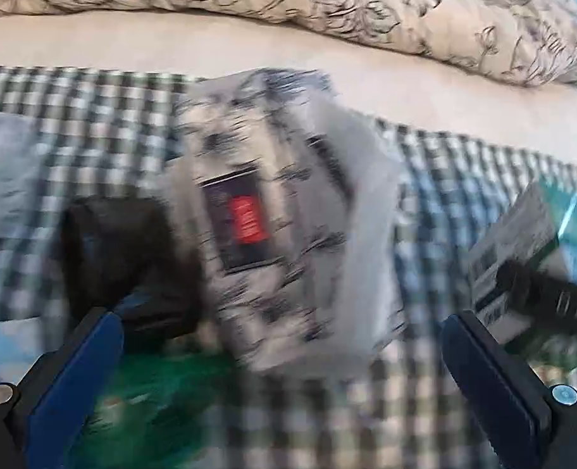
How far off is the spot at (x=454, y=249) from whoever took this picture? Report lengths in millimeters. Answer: Close to 234 millimeters.
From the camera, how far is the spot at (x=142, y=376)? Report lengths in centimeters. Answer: It's roughly 13.7 centimeters from the lens.
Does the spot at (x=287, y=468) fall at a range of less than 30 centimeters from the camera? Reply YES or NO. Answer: YES.
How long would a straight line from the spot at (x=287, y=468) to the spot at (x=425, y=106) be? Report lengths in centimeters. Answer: I'd say 30.7 centimeters.
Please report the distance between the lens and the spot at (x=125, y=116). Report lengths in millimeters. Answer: Somewhere near 229 millimeters.
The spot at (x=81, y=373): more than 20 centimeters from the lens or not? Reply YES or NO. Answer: NO.
